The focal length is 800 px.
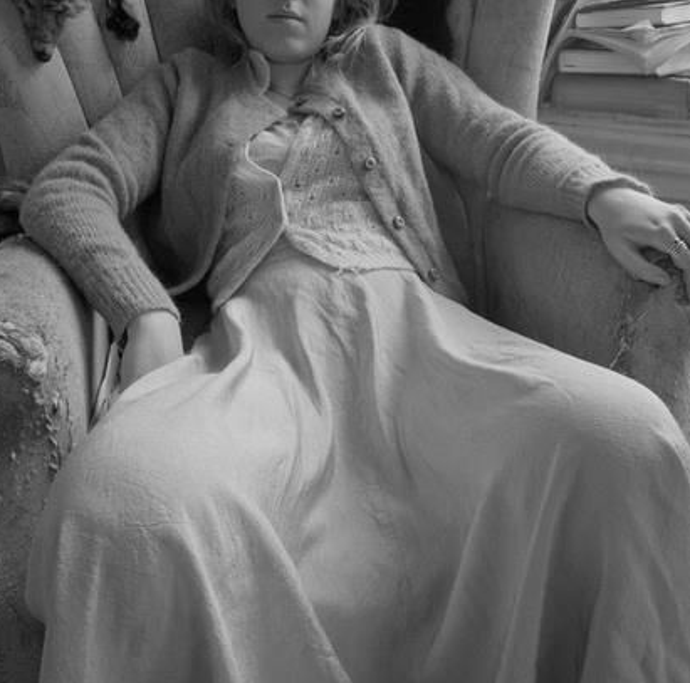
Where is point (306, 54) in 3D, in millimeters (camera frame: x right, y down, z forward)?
(-59, -442, 1217)

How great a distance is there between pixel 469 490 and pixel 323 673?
227 millimetres

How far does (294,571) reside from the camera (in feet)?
2.44

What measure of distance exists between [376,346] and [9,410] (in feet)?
1.34

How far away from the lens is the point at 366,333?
3.22 ft

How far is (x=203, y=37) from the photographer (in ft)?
4.47

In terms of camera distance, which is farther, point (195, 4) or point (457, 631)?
point (195, 4)

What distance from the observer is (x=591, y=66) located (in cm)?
157

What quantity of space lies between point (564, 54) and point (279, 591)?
130cm

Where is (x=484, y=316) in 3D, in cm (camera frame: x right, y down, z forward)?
(22, -4, 124)

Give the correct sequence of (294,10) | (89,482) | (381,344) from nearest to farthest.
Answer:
1. (89,482)
2. (381,344)
3. (294,10)

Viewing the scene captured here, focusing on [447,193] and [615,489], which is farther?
[447,193]

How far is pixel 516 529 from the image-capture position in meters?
0.78

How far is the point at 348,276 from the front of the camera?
105 centimetres

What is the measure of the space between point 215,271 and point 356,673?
0.60 m

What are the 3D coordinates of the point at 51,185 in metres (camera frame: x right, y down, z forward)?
(-0.39, -0.21, 1.07)

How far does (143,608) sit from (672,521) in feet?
1.62

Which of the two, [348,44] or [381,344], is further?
[348,44]

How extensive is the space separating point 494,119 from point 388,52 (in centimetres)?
21

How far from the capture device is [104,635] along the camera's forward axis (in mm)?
699

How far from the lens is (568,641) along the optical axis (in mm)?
805

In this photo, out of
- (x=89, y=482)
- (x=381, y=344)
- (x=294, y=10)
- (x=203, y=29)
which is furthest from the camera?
(x=203, y=29)

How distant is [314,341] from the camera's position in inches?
38.8
